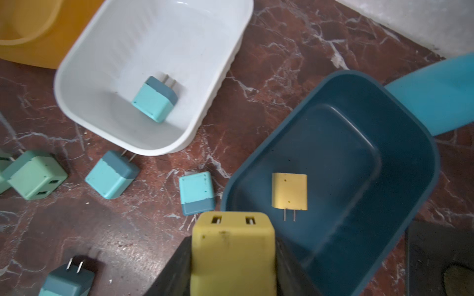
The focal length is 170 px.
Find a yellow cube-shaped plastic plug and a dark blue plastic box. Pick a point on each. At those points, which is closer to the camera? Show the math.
Yellow cube-shaped plastic plug: pixel (231, 269), depth ≈ 7.6 cm
Dark blue plastic box: pixel (333, 143), depth ≈ 25.1 cm
Depths: 7.6 < 25.1
Closer: yellow cube-shaped plastic plug
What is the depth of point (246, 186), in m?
0.23
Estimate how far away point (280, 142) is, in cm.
24.7
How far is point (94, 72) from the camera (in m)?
0.21
